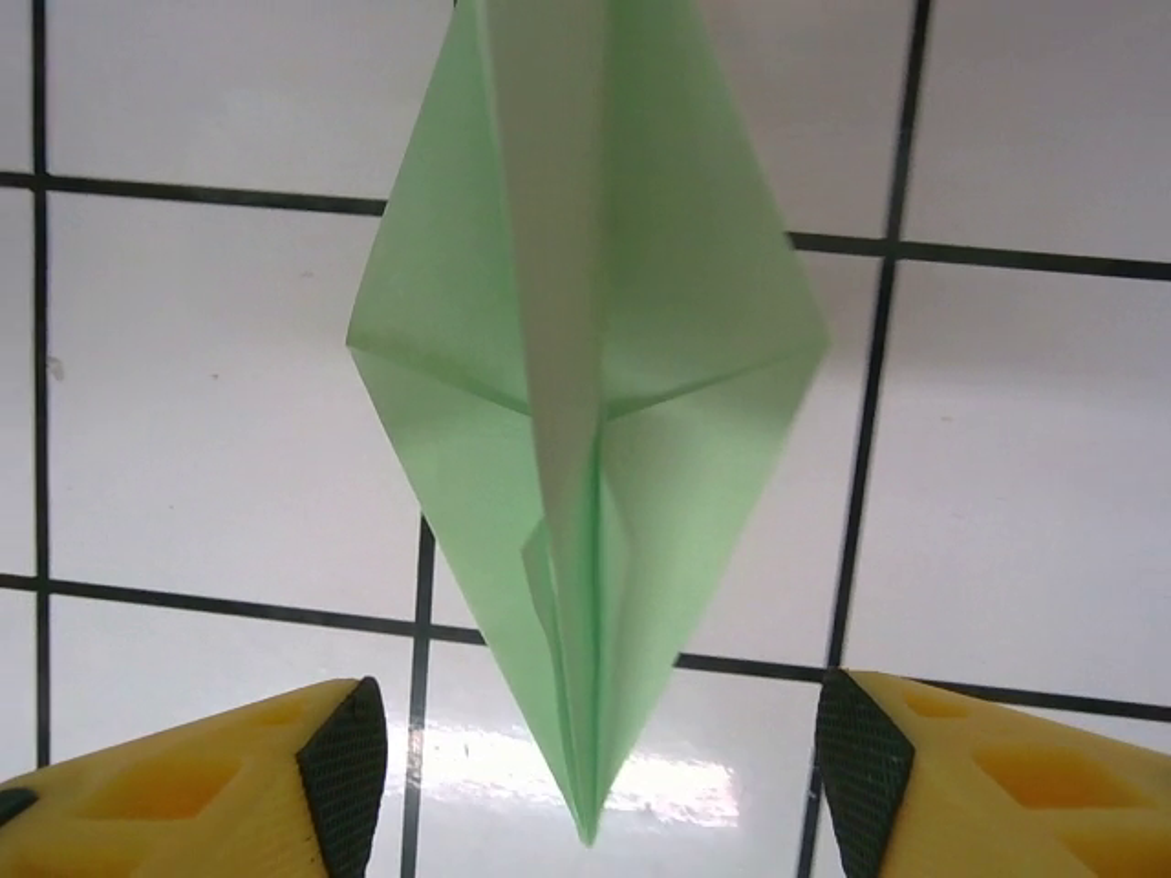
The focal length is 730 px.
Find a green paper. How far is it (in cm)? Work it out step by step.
Location: (588, 333)
Edges: (406, 469), (814, 306)
Apparent size = sqrt((814 - 406)**2 + (469 - 306)**2) = 439 px
Physical size ~ 10.1 cm
Depth = focal length * physical size / apparent size = 730 * 10.1 / 439 = 16.8 cm
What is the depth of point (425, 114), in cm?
16.2
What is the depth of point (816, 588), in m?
0.170
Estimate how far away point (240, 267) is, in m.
0.170
